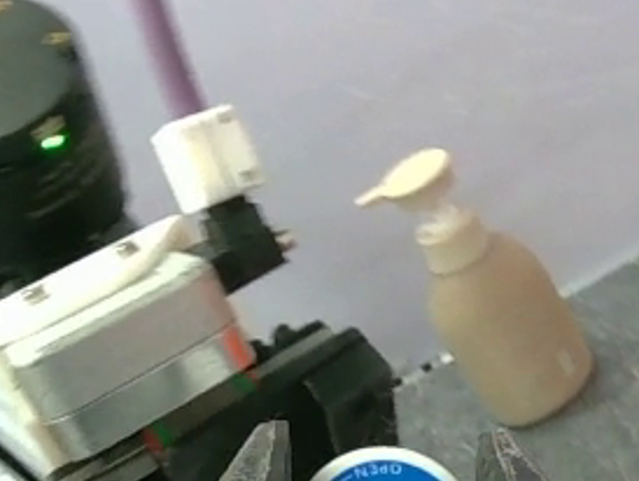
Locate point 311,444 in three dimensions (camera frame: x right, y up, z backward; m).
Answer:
(-0.002, -0.056, -0.246)

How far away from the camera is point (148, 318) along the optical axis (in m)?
0.174

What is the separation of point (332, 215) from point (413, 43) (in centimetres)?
15.8

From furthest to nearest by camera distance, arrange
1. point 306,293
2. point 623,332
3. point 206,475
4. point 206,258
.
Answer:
point 306,293 > point 623,332 > point 206,475 > point 206,258

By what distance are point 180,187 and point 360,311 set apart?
641 mm

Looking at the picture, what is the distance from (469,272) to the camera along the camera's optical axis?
1.930 feet

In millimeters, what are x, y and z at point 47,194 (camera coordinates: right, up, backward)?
(-69, 11, -243)

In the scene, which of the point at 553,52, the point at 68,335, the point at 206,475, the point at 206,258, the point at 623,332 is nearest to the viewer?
the point at 68,335

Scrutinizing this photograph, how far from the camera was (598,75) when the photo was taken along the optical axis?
743 mm

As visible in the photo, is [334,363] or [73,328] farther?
[334,363]

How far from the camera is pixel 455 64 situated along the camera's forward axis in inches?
29.00

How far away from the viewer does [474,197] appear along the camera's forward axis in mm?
785

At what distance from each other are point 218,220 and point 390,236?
0.613 metres

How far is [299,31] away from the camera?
723 millimetres

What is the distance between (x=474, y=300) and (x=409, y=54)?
23.2cm

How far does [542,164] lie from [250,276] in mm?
623

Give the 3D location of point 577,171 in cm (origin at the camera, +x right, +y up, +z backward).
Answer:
(22.1, 5.9, -77.7)

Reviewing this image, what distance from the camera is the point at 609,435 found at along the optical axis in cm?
59.1

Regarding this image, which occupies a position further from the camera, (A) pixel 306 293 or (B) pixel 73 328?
(A) pixel 306 293

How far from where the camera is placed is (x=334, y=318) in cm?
83.1

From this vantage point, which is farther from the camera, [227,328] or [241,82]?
[241,82]

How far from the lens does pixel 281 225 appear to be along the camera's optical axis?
2.588 feet

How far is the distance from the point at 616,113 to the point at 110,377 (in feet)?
2.179
